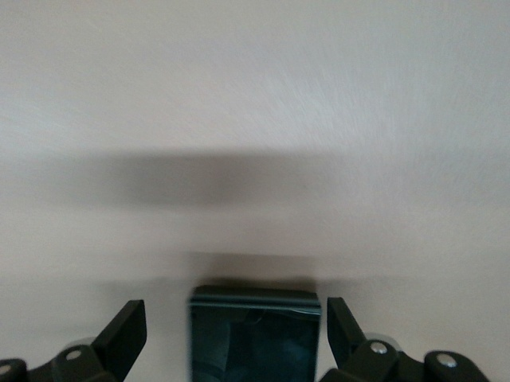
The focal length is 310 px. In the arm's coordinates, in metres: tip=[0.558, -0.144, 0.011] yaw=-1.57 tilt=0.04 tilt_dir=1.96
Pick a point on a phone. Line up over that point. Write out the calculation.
Phone: at (255, 335)
Where the gripper would land: (236, 304)
Error right in the image ≈ 0.009 m
Error up in the image ≈ -0.017 m
Image right, in the arm's axes = (cos(yaw), sin(yaw)) = (cos(-1.57), sin(-1.57)) = (0.001, -1.000)
Image up, in the arm's axes = (-sin(yaw), cos(yaw)) = (1.000, 0.001)
Move = error right * image right + error up * image up = 0.009 * (0.001, -1.000) + (-0.017) * (1.000, 0.001) = (-0.017, -0.009) m
New position = tip + move = (0.558, -0.144) + (-0.017, -0.009) = (0.541, -0.153) m
Distance to move = sqrt((-0.017)^2 + (-0.009)^2) = 0.019 m
Already lined up (within 0.02 m)? 0.019 < 0.02, so yes
